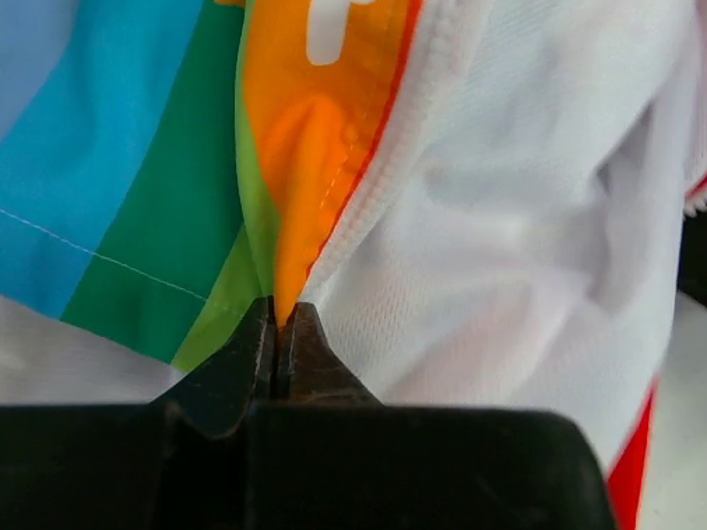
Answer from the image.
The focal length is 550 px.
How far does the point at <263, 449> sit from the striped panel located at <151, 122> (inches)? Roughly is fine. Estimated: 6 inches.
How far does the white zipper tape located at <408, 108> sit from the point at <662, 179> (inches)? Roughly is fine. Estimated: 4 inches.
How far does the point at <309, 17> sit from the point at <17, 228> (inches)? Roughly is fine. Estimated: 4 inches.
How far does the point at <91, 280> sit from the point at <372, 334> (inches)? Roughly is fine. Estimated: 3 inches.
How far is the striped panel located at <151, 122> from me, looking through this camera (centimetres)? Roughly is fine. The depth is 16 centimetres.
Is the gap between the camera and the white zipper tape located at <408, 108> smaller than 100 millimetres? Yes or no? No.
